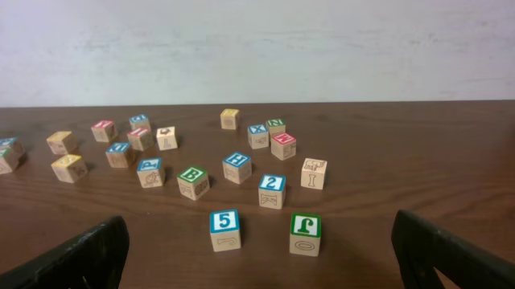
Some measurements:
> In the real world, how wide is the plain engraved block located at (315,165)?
3.0 cm
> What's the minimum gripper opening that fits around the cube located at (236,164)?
4.0 cm
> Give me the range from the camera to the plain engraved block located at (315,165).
35.0 cm
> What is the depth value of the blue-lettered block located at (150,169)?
35.9 cm
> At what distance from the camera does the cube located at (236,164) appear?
36.1 cm
